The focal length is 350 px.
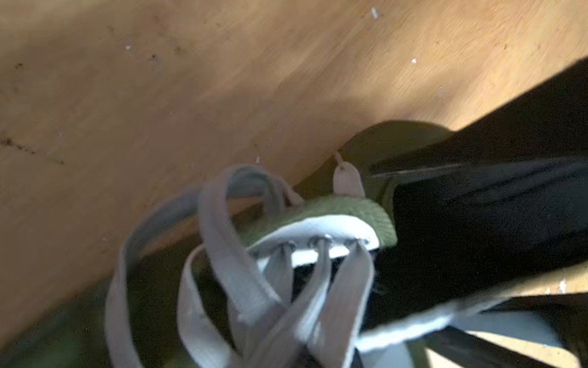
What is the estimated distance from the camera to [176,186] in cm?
20.0

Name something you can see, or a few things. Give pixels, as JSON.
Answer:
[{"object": "pale grey laces", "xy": [227, 242]}]

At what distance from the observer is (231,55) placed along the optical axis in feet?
0.708

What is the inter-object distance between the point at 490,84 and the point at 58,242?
12.59 inches

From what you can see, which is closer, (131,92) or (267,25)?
(131,92)

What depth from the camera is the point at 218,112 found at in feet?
0.691

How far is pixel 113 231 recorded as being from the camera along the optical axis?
18.9cm

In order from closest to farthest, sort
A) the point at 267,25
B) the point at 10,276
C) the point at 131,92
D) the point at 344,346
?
1. the point at 344,346
2. the point at 10,276
3. the point at 131,92
4. the point at 267,25

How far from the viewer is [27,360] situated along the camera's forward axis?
161 mm

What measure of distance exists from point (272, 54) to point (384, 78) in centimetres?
8.6

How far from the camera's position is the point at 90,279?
184 millimetres

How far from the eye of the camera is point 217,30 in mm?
215

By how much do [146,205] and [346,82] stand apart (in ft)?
0.479

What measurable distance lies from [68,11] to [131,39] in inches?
1.22

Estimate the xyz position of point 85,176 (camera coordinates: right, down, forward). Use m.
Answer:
(-0.103, -0.004, 0.187)

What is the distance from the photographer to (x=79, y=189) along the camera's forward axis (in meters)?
0.186

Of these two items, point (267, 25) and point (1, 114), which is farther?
point (267, 25)

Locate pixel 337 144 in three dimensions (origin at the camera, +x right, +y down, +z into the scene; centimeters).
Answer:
(3.1, -2.5, 23.4)
